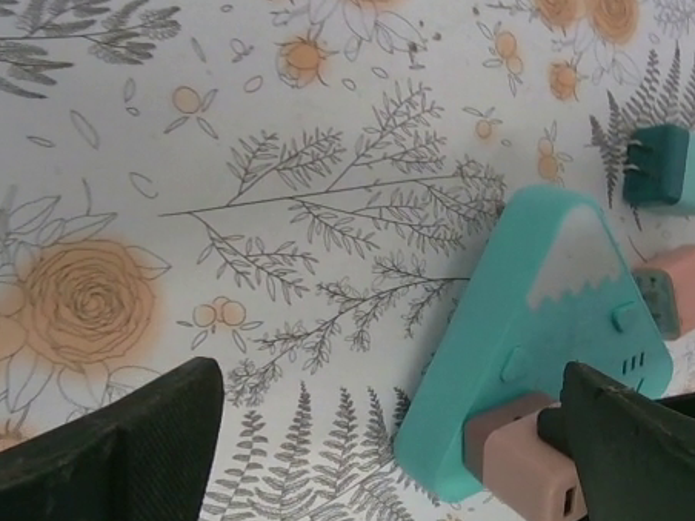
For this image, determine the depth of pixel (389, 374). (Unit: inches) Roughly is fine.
roughly 10 in
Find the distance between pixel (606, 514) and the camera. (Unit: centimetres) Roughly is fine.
roughly 11 cm
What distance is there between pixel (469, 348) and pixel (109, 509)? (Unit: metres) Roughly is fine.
roughly 0.17 m
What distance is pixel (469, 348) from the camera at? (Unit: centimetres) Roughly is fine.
roughly 24 cm
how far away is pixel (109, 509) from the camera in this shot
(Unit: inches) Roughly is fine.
roughly 4 in
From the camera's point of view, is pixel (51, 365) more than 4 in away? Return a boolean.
true
